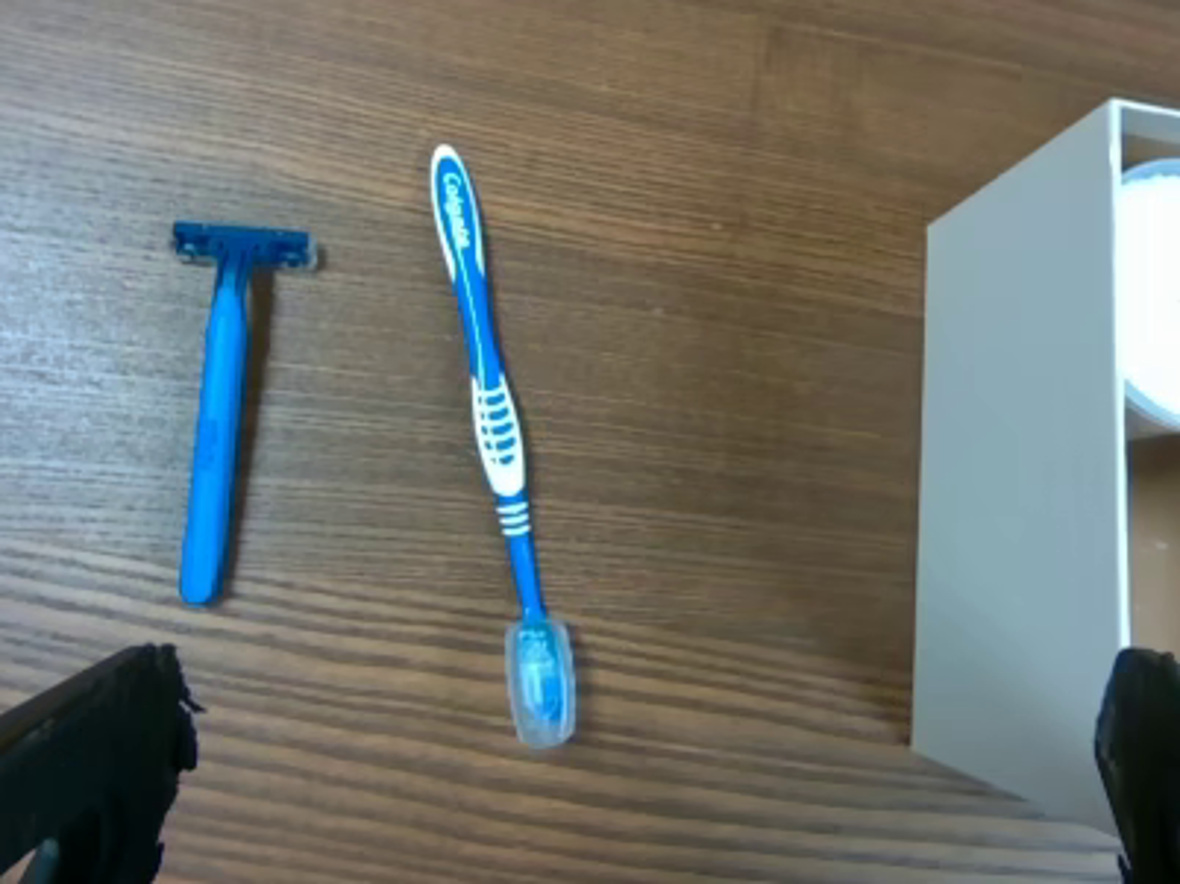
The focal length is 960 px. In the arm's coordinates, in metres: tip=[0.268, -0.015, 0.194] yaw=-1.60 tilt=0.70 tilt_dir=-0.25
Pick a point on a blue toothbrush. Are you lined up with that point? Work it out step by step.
Blue toothbrush: pixel (538, 647)
Where the gripper would land if lowered straight down: (516, 615)
Offset right in the image ~ 0.006 m
Offset up in the image ~ -0.009 m
Image right, in the arm's axes = (cos(yaw), sin(yaw)) = (cos(-1.60), sin(-1.60)) = (-0.029, -1.000)
Image up, in the arm's axes = (-sin(yaw), cos(yaw)) = (1.000, -0.029)
Move = offset right * image right + offset up * image up = 0.006 * (-0.029, -1.000) + (-0.009) * (1.000, -0.029) = (-0.009, -0.006) m
Goal = tip + move = (0.268, -0.015) + (-0.009, -0.006) = (0.259, -0.021) m
Distance to move = sqrt((-0.009)**2 + (-0.006)**2) = 0.011 m
Lined up (within 0.02 m)? 0.011 < 0.02, so yes
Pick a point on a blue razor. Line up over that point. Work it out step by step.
Blue razor: pixel (250, 251)
Where the gripper would land if lowered straight down: (516, 615)
Offset right in the image ~ -0.085 m
Offset up in the image ~ 0.106 m
Image right, in the arm's axes = (cos(yaw), sin(yaw)) = (cos(-1.60), sin(-1.60)) = (-0.029, -1.000)
Image up, in the arm's axes = (-sin(yaw), cos(yaw)) = (1.000, -0.029)
Move = offset right * image right + offset up * image up = -0.085 * (-0.029, -1.000) + 0.106 * (1.000, -0.029) = (0.108, 0.082) m
Goal = tip + move = (0.268, -0.015) + (0.108, 0.082) = (0.376, 0.067) m
Distance to move = sqrt(0.108**2 + 0.082**2) = 0.136 m
Already lined up (within 0.02 m)? 0.136 >= 0.02, so no
